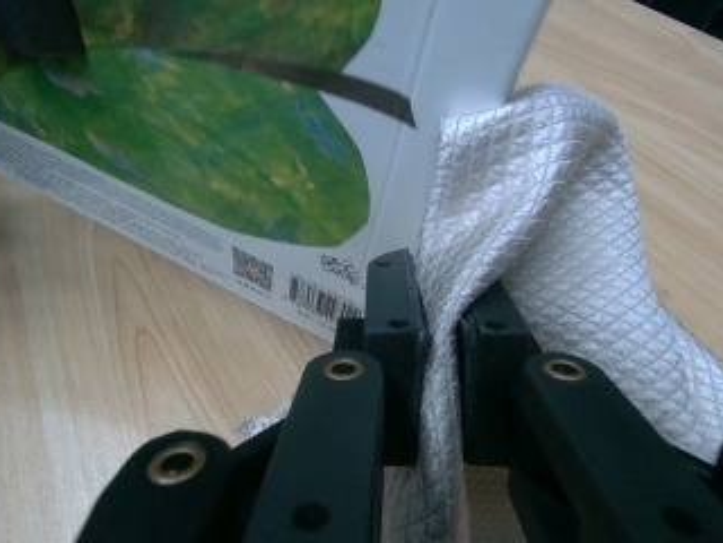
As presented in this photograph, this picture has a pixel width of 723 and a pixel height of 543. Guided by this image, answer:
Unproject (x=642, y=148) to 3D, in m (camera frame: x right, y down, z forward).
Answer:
(0.177, -0.078, 0.301)

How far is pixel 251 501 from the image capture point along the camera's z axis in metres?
0.064

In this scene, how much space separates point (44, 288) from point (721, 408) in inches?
10.91

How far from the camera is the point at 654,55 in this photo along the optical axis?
0.373 metres

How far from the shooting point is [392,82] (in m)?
0.079

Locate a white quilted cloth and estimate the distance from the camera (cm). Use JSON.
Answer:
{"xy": [563, 227], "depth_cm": 9.4}

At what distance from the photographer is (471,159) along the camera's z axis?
8.3cm

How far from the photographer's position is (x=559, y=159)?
3.27 inches

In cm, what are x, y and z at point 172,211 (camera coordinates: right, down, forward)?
(-5.6, -1.8, 14.9)

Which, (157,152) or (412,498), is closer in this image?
(412,498)

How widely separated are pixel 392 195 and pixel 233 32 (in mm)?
46

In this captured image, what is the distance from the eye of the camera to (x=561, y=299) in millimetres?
97

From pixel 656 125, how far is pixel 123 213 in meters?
0.322

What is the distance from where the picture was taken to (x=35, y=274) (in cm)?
25.4

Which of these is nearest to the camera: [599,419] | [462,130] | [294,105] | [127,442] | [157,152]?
[599,419]

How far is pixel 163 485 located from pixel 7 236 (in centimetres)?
27.9

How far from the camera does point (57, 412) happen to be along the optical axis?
20.7 cm

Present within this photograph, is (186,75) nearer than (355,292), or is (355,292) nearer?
(186,75)
